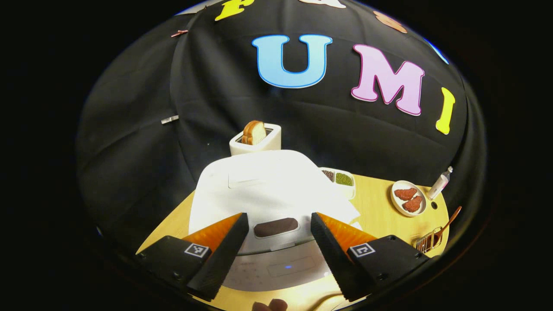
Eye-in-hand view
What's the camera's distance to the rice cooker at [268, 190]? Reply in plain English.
Approximately 8.0 inches.
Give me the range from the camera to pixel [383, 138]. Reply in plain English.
Approximately 17.9 inches.
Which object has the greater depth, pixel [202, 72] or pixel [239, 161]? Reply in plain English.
Pixel [202, 72] is deeper.
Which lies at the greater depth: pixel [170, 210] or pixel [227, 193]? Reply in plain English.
I think pixel [170, 210].
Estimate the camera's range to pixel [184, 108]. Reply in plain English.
About 23.9 inches.
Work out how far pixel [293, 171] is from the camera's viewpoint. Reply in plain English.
Approximately 9.7 inches.
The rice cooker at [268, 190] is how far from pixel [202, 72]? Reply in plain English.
Straight line: 27.3 inches.
